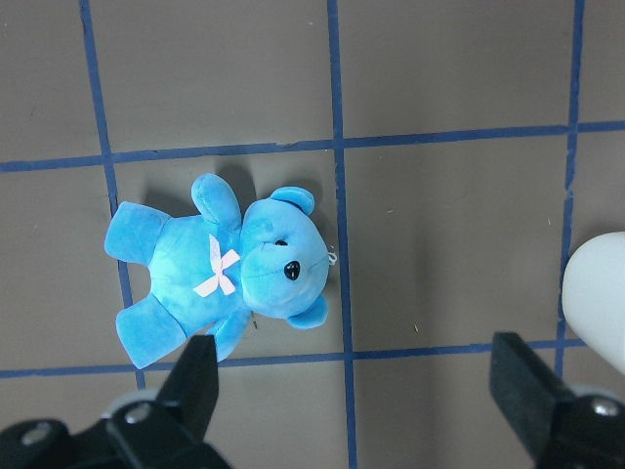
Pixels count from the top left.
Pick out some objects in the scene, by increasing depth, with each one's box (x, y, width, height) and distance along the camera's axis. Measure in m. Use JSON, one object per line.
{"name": "blue teddy bear", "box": [104, 174, 226, 194], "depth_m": 0.412}
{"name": "white rounded object", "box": [562, 232, 63, 141], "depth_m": 0.427}

